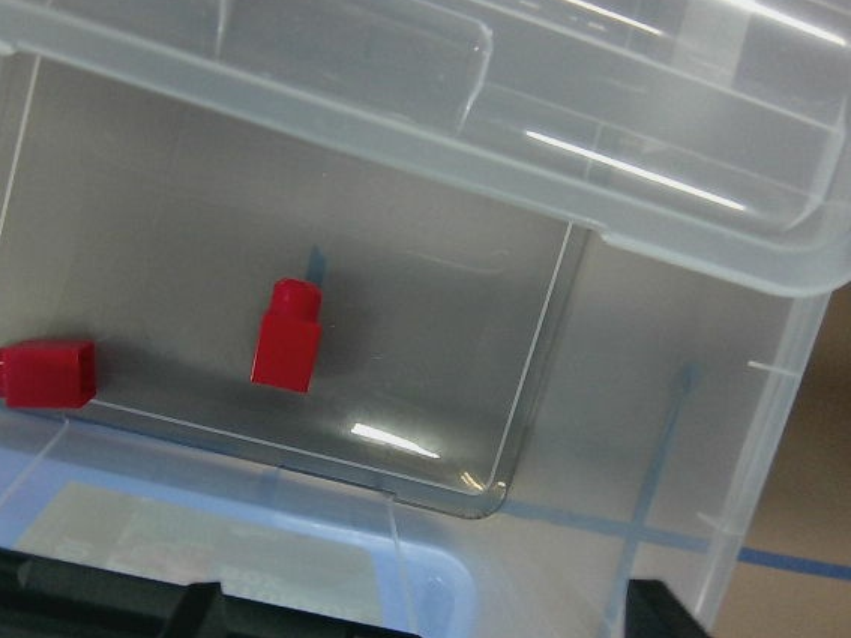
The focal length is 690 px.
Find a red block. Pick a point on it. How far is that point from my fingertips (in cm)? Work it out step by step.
Where the fingertips would meet: pixel (428, 591), depth ≈ 16.0 cm
Red block: pixel (38, 376), depth ≈ 34.6 cm
Forward = object depth - fingertip depth = 34.6 - 16.0 = 18.6 cm
Right of the fingertips ≈ -18.1 cm
Down from the fingertips ≈ -4.0 cm
Distance = sqrt(forward^2 + right^2 + down^2) = sqrt(18.6^2 + (-18.1)^2 + (-4.0)^2) = 26.3 cm
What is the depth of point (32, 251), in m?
0.370
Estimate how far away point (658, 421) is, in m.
0.433
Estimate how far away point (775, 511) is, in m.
0.454
